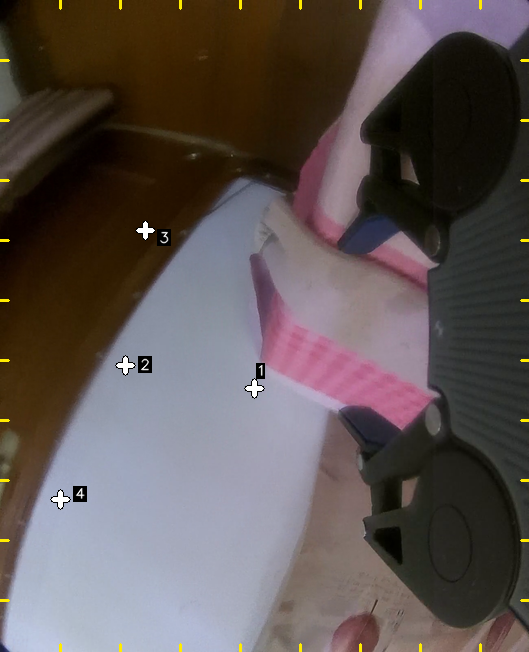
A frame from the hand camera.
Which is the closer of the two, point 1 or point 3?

Point 1

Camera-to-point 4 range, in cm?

31.8 centimetres

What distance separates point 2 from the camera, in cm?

44.0 centimetres

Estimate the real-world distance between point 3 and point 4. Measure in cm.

52.4 centimetres

